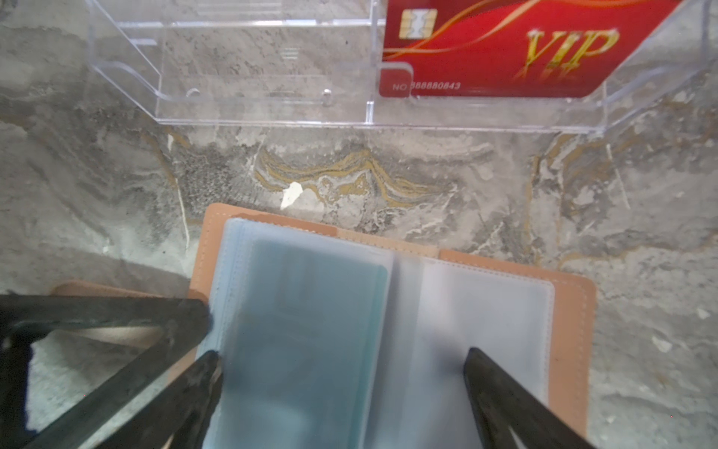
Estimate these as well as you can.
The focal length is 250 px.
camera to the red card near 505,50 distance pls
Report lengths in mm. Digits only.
89
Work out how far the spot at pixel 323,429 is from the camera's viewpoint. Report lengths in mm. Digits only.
95
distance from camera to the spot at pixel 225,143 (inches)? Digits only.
4.5
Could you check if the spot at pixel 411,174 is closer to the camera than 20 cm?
yes
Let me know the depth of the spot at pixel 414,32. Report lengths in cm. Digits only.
8.5
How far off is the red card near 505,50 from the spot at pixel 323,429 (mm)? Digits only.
146
